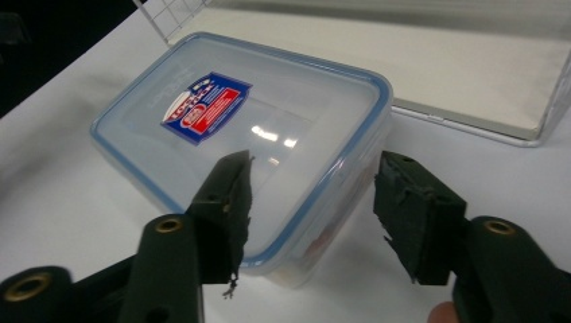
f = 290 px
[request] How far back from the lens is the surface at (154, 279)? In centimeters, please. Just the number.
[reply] 6
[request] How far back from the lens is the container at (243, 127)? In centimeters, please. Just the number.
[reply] 17
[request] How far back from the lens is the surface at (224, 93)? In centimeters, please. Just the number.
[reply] 19
